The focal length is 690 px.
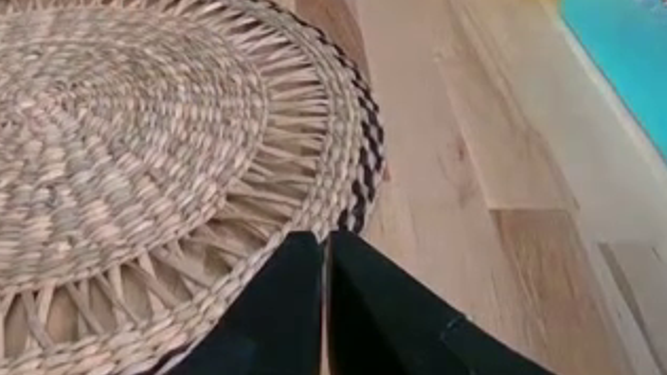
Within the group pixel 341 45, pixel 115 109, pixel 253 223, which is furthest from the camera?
pixel 341 45

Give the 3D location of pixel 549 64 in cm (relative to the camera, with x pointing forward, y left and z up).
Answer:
(44.4, -13.3, 7.8)

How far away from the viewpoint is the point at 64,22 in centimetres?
43.7

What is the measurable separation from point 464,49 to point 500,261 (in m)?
0.190

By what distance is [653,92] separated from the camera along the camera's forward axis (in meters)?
0.368

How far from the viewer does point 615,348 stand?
0.908 ft

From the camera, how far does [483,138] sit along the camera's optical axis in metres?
0.378

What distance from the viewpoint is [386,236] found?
0.314 metres

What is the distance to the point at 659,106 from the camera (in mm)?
366

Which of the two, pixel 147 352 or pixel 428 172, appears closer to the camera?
pixel 147 352

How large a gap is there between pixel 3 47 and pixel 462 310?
12.56 inches

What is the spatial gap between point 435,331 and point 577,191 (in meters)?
0.296

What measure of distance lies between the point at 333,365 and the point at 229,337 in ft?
0.092

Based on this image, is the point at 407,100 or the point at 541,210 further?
the point at 407,100

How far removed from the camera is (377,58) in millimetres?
437

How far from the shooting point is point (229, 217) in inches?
12.19

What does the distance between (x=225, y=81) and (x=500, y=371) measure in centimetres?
34.6

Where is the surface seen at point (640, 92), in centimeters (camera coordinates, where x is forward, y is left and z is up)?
(38.8, -16.3, 5.2)

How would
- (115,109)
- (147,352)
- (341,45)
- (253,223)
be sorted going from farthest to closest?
(341,45), (115,109), (253,223), (147,352)

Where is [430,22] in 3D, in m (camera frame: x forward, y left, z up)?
(0.480, -0.066, 0.115)

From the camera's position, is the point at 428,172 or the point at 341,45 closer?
the point at 428,172

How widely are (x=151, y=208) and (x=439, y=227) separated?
0.131 meters

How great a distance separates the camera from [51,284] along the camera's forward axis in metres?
0.271
